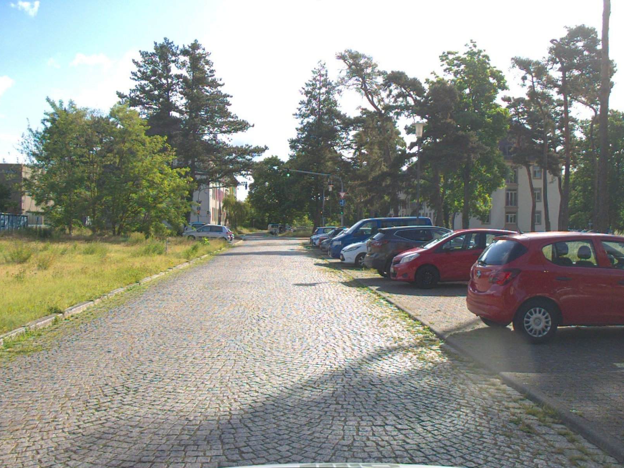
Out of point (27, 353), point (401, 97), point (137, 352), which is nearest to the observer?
point (137, 352)

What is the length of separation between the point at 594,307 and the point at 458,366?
8.79ft

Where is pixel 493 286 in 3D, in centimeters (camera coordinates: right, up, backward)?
(260, -72, -901)

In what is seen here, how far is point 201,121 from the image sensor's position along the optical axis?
68916 millimetres

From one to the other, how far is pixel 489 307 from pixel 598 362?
1.93 m

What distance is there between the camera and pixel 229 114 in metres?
70.1

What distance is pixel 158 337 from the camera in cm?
856

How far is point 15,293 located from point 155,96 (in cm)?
6036

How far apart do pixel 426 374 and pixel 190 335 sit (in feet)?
11.2

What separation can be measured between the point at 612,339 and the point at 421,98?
46.1 metres

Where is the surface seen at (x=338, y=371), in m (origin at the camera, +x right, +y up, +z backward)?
(0.27, -1.34, -6.44)

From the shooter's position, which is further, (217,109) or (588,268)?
(217,109)

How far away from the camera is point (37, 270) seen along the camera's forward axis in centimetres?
1964

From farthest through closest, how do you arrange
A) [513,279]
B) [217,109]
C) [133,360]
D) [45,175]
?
1. [217,109]
2. [45,175]
3. [513,279]
4. [133,360]

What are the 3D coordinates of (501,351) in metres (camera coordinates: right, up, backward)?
(2.41, -1.43, -8.01)

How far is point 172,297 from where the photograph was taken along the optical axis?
13.3m

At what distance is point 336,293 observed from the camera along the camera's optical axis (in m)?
14.5

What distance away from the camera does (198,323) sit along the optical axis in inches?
376

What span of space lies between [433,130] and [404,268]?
36.9 meters

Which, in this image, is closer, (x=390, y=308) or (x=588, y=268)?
(x=588, y=268)

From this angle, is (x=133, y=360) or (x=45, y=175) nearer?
(x=133, y=360)

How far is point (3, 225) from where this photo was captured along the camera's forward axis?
1677 inches

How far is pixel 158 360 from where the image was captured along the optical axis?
7033mm
